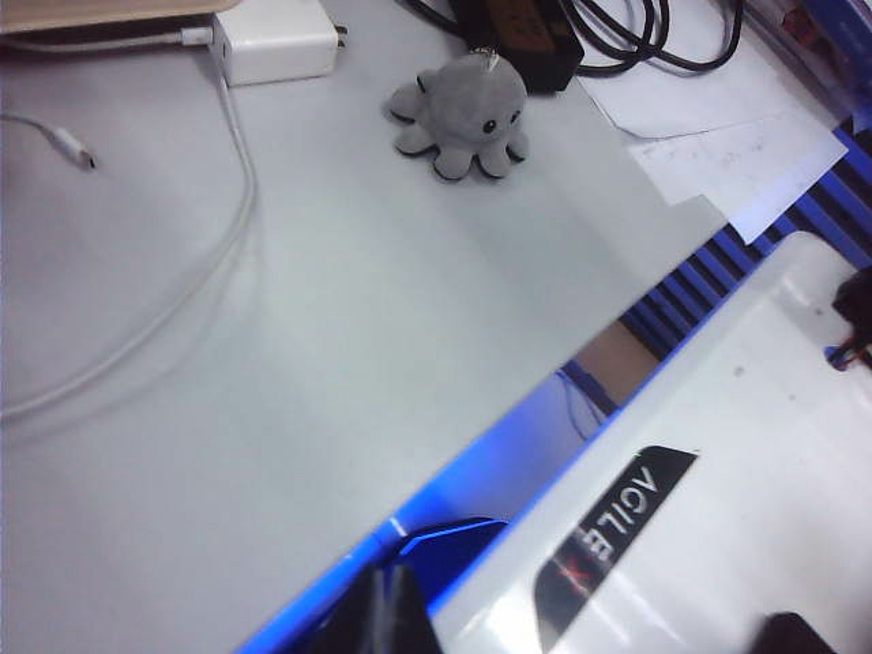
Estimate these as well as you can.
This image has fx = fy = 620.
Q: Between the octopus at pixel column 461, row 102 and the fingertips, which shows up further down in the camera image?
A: The fingertips are further down in the camera image.
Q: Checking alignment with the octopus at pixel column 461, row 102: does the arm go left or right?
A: For the octopus at pixel column 461, row 102, it's right.
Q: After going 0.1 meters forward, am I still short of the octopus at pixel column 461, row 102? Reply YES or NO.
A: YES.
